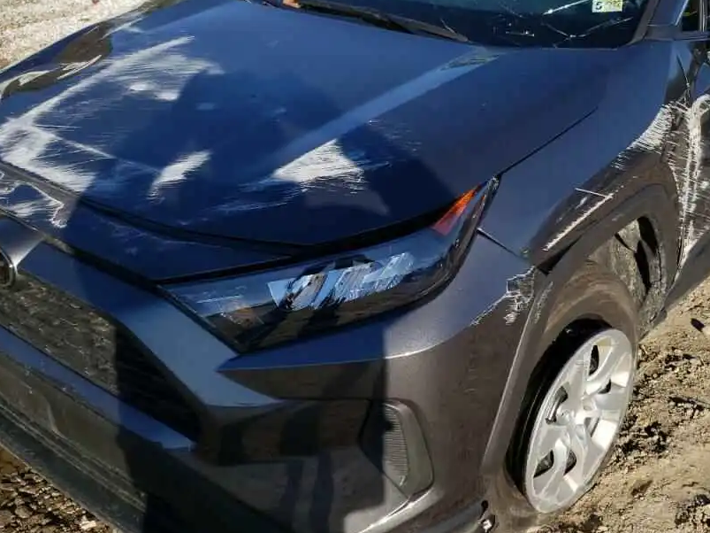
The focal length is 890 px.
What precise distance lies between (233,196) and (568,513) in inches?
56.4

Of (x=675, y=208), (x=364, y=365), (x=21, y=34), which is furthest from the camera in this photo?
(x=21, y=34)

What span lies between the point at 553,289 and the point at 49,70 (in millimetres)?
1682

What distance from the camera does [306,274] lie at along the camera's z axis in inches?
72.6

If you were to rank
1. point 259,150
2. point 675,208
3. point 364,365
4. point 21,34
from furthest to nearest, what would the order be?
point 21,34 → point 675,208 → point 259,150 → point 364,365

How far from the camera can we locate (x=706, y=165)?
269cm

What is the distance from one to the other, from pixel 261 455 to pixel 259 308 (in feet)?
0.98

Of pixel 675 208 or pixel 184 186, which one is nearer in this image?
pixel 184 186

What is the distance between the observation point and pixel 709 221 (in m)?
2.86

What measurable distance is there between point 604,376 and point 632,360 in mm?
152

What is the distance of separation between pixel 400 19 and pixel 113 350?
1.41 meters

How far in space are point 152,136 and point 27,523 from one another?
3.91ft

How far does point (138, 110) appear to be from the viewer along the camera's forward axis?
2.35 metres

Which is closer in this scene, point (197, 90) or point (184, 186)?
point (184, 186)

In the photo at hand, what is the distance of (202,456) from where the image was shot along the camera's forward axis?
6.13 feet

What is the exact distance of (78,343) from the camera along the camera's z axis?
2000 mm

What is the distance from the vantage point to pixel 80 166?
214cm

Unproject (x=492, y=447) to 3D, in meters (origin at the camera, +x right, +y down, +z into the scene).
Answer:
(0.31, 0.41, 2.04)

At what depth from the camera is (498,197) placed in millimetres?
1989

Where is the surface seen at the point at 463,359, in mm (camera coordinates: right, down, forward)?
(232, 197, 1888)

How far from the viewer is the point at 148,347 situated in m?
1.83

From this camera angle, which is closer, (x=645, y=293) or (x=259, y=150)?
(x=259, y=150)

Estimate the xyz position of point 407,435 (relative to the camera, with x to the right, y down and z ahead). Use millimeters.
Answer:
(110, 348, 1868)
